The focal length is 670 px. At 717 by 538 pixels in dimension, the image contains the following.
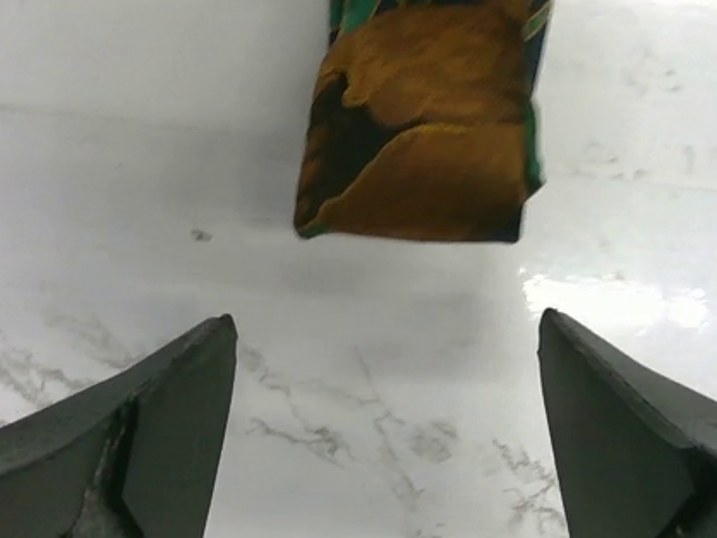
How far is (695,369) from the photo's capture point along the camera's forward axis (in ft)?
0.593

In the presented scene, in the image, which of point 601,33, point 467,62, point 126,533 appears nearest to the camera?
point 126,533

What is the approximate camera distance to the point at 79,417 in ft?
0.306

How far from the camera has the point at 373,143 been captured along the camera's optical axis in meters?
0.124

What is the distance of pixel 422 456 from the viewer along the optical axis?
191 mm

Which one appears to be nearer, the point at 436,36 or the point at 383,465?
the point at 436,36

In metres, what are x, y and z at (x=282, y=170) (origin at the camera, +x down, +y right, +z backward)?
(-0.025, -0.019, -0.171)

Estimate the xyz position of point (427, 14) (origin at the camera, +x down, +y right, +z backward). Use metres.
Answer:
(-0.049, 0.013, -0.127)

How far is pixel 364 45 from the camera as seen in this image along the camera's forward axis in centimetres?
12.9

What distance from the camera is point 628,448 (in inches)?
3.69

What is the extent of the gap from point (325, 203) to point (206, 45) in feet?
0.203

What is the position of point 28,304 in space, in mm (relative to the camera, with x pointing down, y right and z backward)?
(9, -88, -184)

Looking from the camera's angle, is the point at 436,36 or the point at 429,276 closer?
the point at 436,36

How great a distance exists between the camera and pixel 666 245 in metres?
0.172

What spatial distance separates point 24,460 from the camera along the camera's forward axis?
76 mm

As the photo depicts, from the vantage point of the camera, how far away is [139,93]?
6.62 inches

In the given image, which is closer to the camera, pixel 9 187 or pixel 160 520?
pixel 160 520

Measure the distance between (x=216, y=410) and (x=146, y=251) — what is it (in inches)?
2.33

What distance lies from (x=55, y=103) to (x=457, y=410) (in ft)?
0.432

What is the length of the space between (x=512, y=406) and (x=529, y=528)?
39 mm

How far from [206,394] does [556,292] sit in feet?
0.313

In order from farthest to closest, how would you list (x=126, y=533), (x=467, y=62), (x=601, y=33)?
(x=601, y=33) → (x=467, y=62) → (x=126, y=533)

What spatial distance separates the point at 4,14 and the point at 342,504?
0.156 metres
